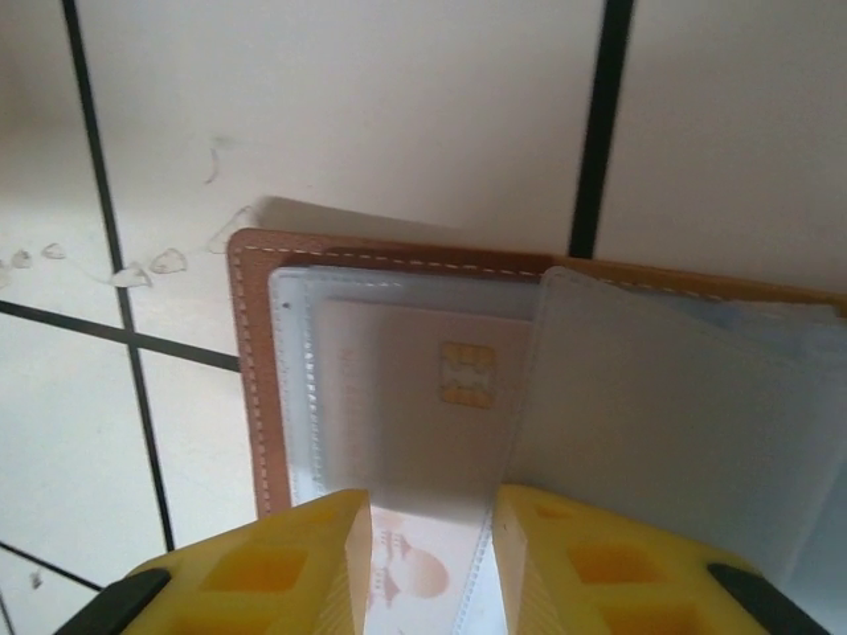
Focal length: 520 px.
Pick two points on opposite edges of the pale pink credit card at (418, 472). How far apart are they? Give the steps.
True span ≈ 3.5 cm
Endpoints: (320, 461), (498, 482)
Span in pixels = √((498 − 320)² + (482 − 461)²) = 179 px
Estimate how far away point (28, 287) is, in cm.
13.2
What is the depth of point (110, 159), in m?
0.108
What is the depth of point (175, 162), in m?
0.102
